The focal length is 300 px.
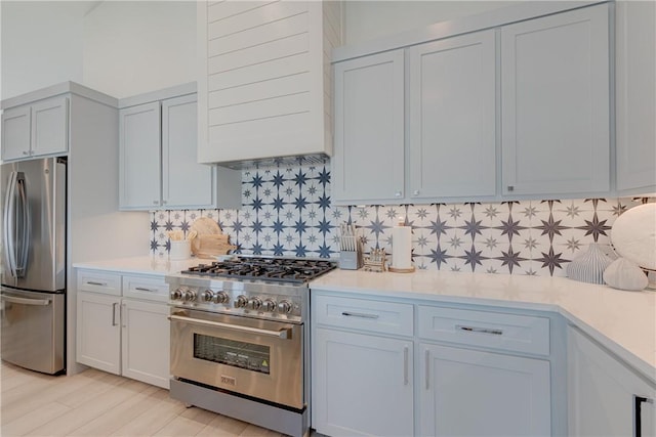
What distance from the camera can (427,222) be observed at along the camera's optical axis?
6.71 ft

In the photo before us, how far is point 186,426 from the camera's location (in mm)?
1814

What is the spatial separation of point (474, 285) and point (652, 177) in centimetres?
82

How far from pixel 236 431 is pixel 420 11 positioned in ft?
9.83

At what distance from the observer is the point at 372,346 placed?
1521mm

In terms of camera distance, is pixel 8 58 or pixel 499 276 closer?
pixel 499 276

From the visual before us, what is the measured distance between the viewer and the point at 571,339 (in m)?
1.17

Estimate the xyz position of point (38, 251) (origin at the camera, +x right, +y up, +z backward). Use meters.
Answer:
(-2.31, -0.26, -2.39)

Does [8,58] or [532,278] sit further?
[8,58]

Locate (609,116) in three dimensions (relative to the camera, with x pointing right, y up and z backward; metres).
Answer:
(1.35, 0.49, -1.43)

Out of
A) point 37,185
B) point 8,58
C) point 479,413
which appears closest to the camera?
point 479,413

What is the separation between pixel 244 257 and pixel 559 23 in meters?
2.45

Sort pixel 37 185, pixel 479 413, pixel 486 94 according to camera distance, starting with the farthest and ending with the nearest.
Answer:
pixel 37 185
pixel 486 94
pixel 479 413

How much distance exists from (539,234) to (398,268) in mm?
864

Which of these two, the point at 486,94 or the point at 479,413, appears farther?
the point at 486,94

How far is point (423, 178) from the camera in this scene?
176 centimetres

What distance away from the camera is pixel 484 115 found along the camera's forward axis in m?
1.64

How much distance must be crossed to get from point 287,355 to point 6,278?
2667mm

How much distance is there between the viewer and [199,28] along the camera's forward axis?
214 centimetres

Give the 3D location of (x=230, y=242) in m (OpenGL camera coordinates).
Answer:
(-0.86, -0.21, -2.63)

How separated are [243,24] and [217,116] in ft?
2.05

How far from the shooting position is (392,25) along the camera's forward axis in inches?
85.4

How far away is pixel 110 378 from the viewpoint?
93.7 inches
